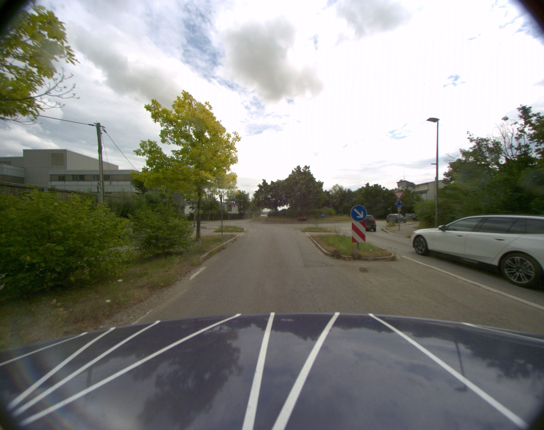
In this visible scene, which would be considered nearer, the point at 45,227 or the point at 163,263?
the point at 45,227

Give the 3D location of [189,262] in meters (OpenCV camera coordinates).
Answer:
(-2.72, 1.46, 6.19)

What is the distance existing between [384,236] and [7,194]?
65.1 feet

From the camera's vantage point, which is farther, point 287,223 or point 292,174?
point 292,174

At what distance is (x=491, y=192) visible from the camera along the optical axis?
30.8 feet

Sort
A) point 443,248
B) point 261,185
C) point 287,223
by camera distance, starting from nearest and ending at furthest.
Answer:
point 443,248
point 287,223
point 261,185

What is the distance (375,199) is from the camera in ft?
155

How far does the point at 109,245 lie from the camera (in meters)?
4.47

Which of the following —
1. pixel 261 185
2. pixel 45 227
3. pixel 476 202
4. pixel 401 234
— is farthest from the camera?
pixel 261 185

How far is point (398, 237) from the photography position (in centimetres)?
1232

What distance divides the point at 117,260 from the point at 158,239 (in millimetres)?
1704

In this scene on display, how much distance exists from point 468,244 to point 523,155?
24.5 feet

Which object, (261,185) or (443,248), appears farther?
(261,185)

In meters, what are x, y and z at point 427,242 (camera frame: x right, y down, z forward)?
(5.30, 0.87, 6.55)

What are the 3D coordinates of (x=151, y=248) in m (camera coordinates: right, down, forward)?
(-3.95, 1.03, 6.23)

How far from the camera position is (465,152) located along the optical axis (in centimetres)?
1227

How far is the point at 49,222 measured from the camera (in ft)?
11.0

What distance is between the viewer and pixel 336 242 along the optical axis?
8149 mm

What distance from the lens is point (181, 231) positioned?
665 centimetres

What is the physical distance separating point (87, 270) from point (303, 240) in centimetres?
919

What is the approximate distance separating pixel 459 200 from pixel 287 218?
22.3 metres

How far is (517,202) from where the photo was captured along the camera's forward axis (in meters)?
7.81

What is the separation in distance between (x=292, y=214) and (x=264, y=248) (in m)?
23.8
